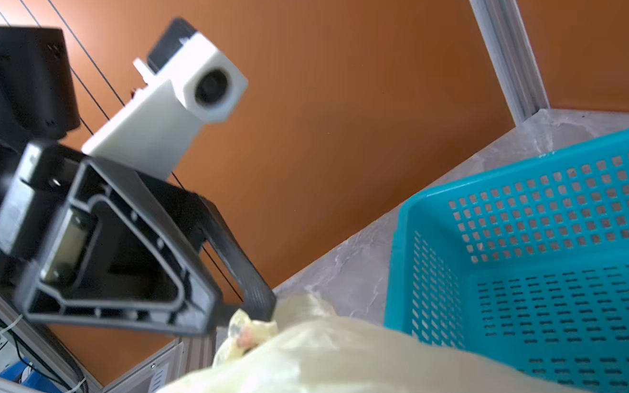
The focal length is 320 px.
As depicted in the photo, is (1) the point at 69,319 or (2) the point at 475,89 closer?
(1) the point at 69,319

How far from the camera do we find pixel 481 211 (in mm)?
405

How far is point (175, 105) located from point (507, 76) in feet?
2.23

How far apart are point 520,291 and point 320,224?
33.8 cm

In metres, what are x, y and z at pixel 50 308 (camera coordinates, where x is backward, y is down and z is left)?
(-0.118, 0.043, 0.109)

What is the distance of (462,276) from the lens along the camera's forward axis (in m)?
0.43

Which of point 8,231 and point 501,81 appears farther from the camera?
point 501,81

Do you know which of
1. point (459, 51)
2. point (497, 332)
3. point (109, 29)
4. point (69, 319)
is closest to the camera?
point (69, 319)

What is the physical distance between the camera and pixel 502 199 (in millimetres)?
394

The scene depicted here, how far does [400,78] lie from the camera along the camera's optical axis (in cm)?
61.2

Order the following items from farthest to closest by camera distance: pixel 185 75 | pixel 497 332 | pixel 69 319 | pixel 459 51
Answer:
1. pixel 459 51
2. pixel 497 332
3. pixel 185 75
4. pixel 69 319

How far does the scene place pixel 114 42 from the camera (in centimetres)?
46.7

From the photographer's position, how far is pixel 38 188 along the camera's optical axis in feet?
0.39

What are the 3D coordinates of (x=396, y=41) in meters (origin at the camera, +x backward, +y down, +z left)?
(-0.592, -0.257, -0.139)

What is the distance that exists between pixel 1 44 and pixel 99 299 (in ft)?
0.46

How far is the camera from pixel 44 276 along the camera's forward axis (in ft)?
0.38

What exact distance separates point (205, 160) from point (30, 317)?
0.46 metres

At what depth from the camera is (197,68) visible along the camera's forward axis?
0.489 feet

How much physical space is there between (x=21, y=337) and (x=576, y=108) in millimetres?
1063

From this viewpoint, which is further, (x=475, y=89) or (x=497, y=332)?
(x=475, y=89)

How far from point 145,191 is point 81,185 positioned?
0.03m

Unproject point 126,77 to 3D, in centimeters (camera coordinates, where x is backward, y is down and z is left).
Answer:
(-48.6, -18.5, 31.4)

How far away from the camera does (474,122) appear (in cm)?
67.6
